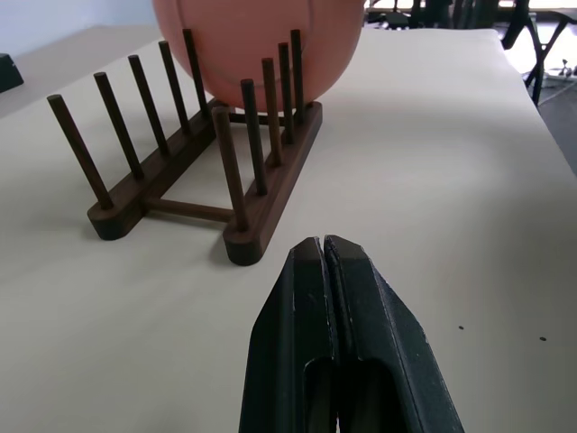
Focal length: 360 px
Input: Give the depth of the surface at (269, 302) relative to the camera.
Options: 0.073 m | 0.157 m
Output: 0.073 m
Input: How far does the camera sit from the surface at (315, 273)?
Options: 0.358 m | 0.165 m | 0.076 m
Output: 0.076 m
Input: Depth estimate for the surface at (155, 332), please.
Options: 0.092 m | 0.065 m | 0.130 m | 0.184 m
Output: 0.184 m
